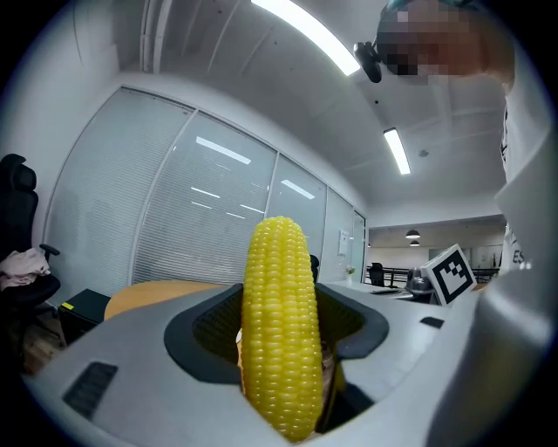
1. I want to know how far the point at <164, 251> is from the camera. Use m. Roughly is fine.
~0.83 metres
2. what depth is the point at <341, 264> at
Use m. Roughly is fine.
~2.22 metres
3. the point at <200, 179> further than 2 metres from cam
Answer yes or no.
no
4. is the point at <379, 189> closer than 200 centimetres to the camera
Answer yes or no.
no
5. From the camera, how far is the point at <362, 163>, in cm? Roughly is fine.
~254 centimetres
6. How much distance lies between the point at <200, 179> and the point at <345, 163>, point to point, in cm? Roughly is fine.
~289 centimetres
